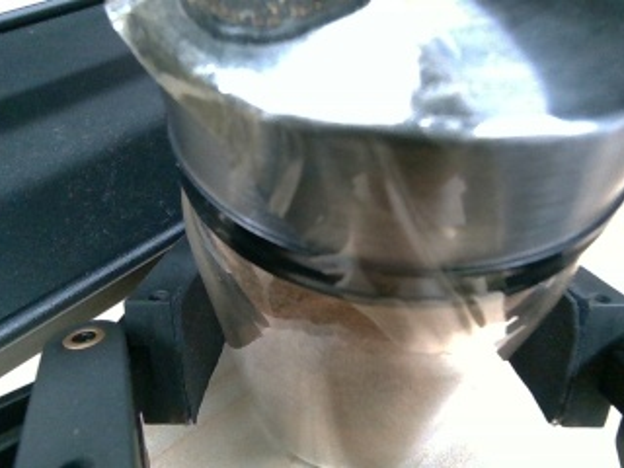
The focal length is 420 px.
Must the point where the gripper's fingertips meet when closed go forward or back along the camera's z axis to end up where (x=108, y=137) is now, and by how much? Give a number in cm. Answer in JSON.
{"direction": "forward", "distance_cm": 5.7}

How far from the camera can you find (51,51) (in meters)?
0.208

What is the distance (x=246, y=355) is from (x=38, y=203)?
4.37 inches

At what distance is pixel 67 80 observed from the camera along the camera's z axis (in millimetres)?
193

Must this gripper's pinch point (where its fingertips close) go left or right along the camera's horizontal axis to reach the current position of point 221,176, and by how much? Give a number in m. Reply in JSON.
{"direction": "left", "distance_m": 0.023}

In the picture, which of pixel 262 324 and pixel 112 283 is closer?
pixel 262 324

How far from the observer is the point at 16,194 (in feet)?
0.490

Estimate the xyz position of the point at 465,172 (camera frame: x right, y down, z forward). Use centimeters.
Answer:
(1.7, -0.7, 4.7)

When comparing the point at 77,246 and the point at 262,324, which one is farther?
the point at 77,246

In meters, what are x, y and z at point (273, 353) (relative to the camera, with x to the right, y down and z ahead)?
(-0.006, 0.020, 0.070)

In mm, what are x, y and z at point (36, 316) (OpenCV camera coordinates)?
(-80, 24, 123)

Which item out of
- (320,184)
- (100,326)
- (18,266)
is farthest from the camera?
(18,266)

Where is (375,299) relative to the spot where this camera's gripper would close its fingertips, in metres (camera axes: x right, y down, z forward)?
(-0.004, 0.001, -0.059)

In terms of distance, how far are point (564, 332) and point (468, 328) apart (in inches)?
1.06

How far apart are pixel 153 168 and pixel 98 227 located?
31 mm

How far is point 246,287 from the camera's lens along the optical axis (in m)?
0.062

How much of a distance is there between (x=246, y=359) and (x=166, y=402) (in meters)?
0.016

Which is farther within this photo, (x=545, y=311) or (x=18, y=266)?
(x=18, y=266)

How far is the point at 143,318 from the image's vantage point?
0.233 ft

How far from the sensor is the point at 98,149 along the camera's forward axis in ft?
0.543

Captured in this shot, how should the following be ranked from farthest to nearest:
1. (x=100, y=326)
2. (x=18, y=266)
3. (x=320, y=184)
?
1. (x=18, y=266)
2. (x=100, y=326)
3. (x=320, y=184)

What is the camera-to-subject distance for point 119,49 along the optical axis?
21.3 centimetres

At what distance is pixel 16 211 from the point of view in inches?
5.70

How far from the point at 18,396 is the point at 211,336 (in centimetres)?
3.3

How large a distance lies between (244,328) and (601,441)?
0.393ft

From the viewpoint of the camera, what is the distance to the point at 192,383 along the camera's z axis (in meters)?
0.077

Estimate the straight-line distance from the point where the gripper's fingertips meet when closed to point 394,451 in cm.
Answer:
4.6
